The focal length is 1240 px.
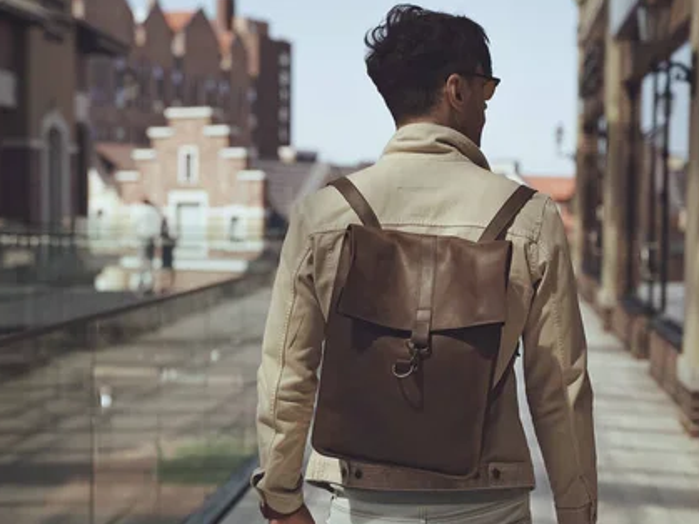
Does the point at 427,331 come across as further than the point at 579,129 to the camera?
No

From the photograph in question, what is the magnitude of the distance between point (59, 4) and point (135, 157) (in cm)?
1650

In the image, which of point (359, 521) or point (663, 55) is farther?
point (663, 55)

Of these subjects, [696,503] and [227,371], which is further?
[227,371]

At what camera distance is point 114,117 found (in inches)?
2888

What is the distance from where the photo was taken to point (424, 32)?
250 centimetres

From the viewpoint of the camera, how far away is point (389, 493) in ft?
8.06

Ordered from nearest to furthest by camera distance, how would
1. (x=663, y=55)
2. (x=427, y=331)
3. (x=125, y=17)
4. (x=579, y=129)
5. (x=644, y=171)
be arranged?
(x=427, y=331)
(x=663, y=55)
(x=644, y=171)
(x=579, y=129)
(x=125, y=17)

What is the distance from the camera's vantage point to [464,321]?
232 cm

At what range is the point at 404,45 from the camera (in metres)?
2.50

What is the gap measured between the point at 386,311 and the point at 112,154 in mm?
70103

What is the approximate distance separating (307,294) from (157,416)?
4161 mm

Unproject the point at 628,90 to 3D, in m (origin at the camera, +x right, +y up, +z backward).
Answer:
(3.70, 2.27, -16.42)

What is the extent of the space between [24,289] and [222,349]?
18.8m

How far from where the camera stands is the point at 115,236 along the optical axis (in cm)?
3264

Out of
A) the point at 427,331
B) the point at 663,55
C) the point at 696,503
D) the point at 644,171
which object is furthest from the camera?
the point at 644,171

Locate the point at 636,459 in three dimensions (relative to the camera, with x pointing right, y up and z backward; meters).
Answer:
(1.92, -1.32, -8.25)

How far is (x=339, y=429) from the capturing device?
2433 mm

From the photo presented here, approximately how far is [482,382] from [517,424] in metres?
0.19

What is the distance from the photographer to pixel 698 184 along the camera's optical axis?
353 inches

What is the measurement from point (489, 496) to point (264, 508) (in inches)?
18.4

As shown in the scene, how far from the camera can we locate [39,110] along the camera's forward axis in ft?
120

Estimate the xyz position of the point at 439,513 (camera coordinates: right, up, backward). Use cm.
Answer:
(18, -49, -243)
